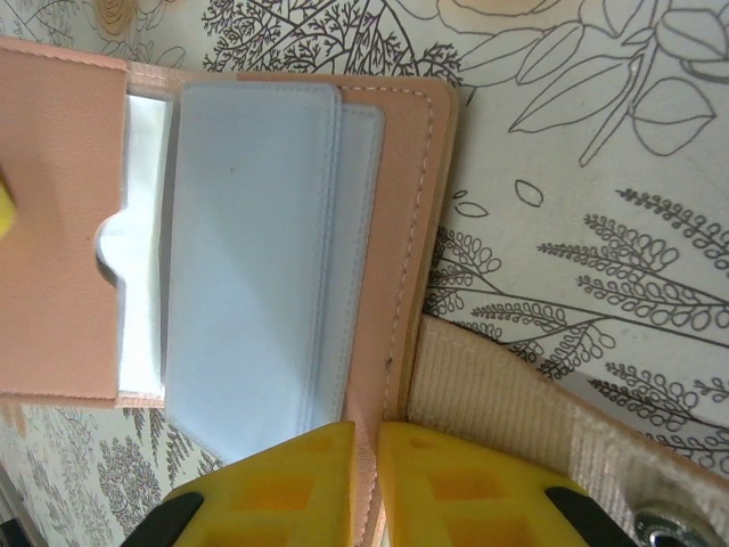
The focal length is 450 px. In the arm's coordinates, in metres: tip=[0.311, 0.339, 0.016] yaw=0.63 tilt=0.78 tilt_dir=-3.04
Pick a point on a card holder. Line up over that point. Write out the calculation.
Card holder: pixel (256, 245)
Spot straight below the gripper: (373, 442)
Offset right in the picture ≈ -0.026 m
Offset up in the picture ≈ 0.041 m
Picture right, in the arm's axes = (cos(yaw), sin(yaw)) = (cos(0.63), sin(0.63)) = (0.808, 0.589)
Picture up, in the arm's axes = (-sin(yaw), cos(yaw)) = (-0.589, 0.808)
Move = offset right × picture right + offset up × picture up = -0.026 × (0.808, 0.589) + 0.041 × (-0.589, 0.808) = (-0.045, 0.018) m
Goal = tip + move = (0.311, 0.339) + (-0.045, 0.018) = (0.266, 0.357) m
Distance to move = √((-0.045)² + 0.018²) = 0.048 m
Lined up to begin with (within 0.02 m)? 0.048 ≥ 0.02, so no
